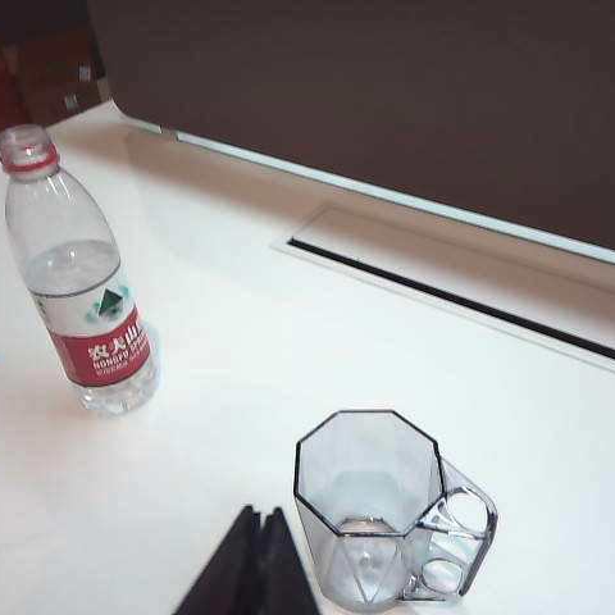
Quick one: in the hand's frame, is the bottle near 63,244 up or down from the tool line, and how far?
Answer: 7.9 centimeters down
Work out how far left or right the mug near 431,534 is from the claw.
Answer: 6.3 centimeters to the right
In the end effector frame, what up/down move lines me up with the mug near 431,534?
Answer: 17.7 centimeters down
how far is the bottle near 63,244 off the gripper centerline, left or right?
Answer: 15.9 centimeters to the left
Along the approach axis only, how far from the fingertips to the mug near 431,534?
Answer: ~13.4 centimeters
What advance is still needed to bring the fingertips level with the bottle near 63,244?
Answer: ~27.1 centimeters
